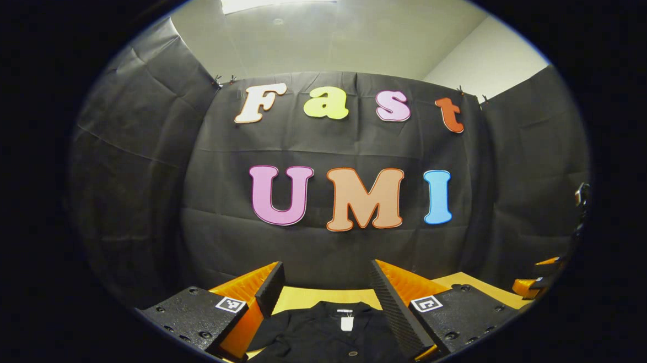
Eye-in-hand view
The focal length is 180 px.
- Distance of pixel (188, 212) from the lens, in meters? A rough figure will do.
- Relative to the camera, pixel (188, 212) sits at a depth of 0.71 m.
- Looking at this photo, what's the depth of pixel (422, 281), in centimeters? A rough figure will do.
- In camera coordinates, pixel (422, 281) has a depth of 9 cm.
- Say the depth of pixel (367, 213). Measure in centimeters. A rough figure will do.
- The depth of pixel (367, 213) is 68 cm.
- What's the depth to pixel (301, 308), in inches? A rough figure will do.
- Pixel (301, 308) appears at a camera distance of 18 in.
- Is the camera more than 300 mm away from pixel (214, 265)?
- Yes.
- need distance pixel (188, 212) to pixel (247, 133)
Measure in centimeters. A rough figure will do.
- The estimated distance from pixel (247, 133) to pixel (188, 212) is 58 cm.
